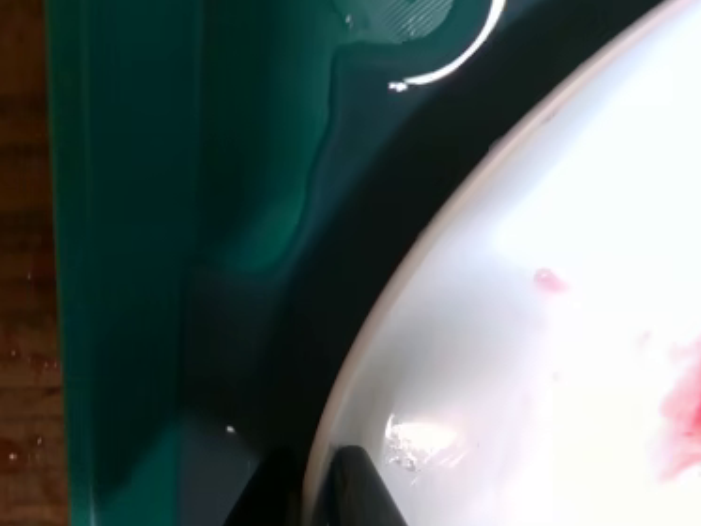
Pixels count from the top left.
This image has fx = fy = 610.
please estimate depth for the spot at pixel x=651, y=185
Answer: I'd say 9.1 cm.
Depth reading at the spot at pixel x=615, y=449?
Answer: It's roughly 11.0 cm from the lens.
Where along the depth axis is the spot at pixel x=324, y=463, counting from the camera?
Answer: 9.8 cm.
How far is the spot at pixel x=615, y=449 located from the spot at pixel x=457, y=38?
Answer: About 7.6 cm, straight-line.
